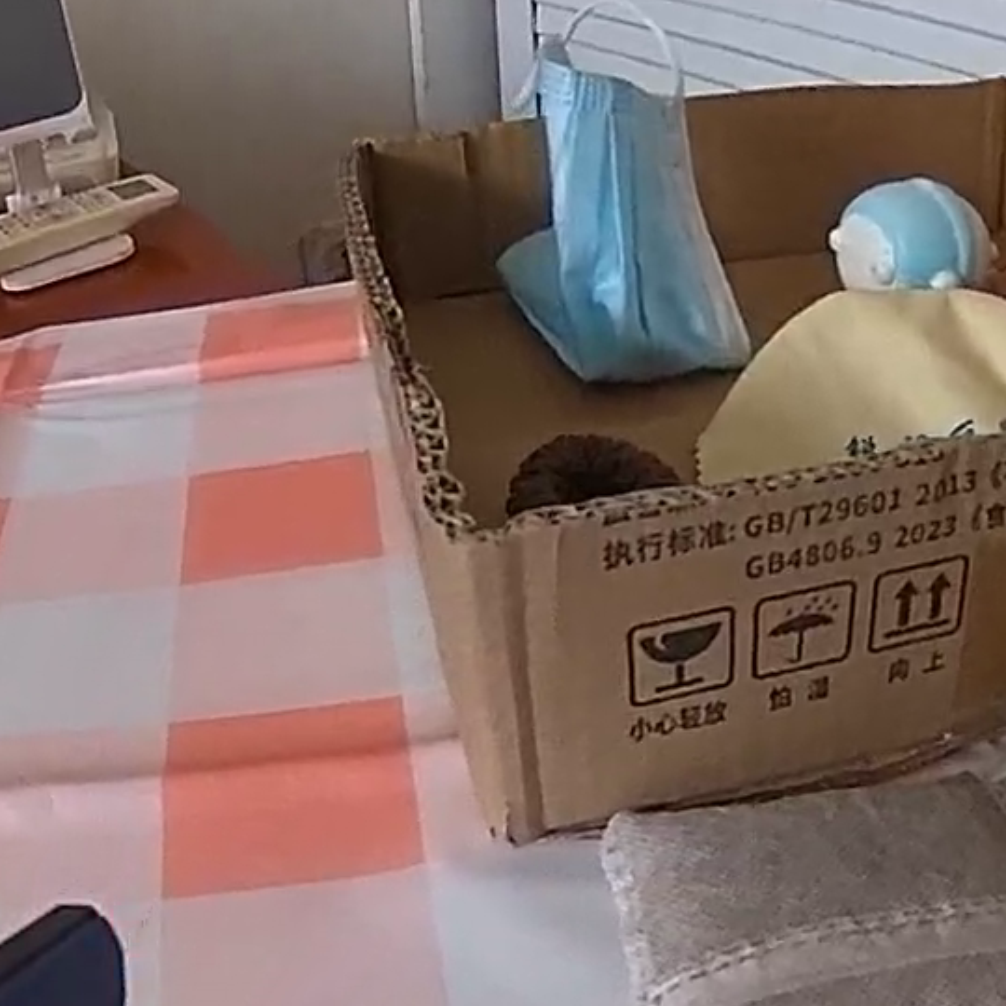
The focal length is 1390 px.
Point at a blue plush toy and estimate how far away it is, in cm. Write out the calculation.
Pixel: (906, 235)
Opposite edges: (829, 235), (988, 231)
Size in pixels = sqrt((988 - 829)^2 + (235 - 231)^2) = 159 px
True size ≈ 5.0 cm
Distance from the camera = focal length * true size / size in pixels = 1390 * 5.0 / 159 = 43.7 cm
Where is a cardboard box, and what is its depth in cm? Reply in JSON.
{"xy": [658, 647], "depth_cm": 25.1}
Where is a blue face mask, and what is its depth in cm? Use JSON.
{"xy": [626, 285], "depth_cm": 37.6}
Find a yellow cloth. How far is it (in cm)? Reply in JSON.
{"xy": [865, 369], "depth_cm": 36.2}
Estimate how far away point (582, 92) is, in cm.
36.0
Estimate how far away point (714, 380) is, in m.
0.40
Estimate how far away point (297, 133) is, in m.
1.01
